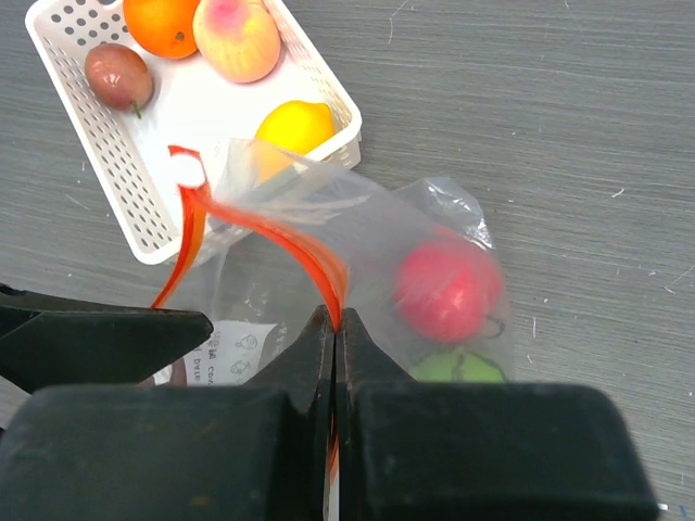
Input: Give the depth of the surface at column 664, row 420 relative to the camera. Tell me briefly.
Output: 32.7 cm from the camera.
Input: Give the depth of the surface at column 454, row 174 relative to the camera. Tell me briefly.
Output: 38.9 cm from the camera.
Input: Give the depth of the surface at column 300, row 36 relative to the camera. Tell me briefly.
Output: 34.5 cm from the camera.
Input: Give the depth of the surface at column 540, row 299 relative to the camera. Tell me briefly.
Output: 35.8 cm from the camera.
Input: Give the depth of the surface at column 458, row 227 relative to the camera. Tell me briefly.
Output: 38.0 cm from the camera.
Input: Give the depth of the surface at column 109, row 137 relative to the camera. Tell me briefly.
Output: 40.1 cm from the camera.
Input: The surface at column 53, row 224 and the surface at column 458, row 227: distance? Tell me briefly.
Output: 41.8 cm
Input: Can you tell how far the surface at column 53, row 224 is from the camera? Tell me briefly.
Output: It's roughly 45.1 cm from the lens.
